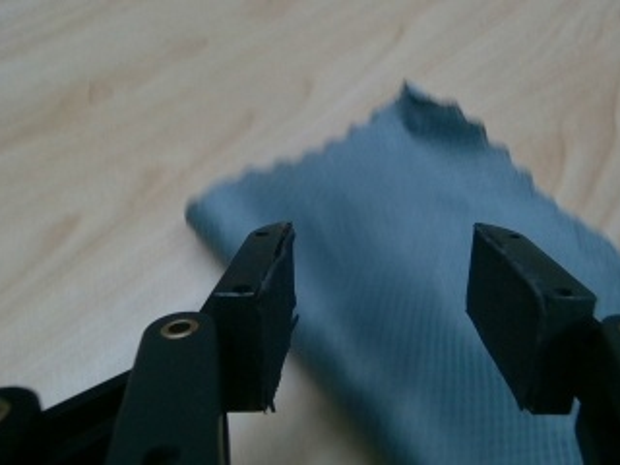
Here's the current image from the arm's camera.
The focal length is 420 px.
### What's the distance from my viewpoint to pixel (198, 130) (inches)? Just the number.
7

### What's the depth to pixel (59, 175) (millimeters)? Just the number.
181

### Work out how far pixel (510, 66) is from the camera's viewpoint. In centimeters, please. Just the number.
20

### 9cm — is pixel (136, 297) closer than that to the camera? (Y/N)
N

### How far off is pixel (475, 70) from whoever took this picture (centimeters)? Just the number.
20

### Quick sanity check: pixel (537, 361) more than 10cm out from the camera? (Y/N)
N

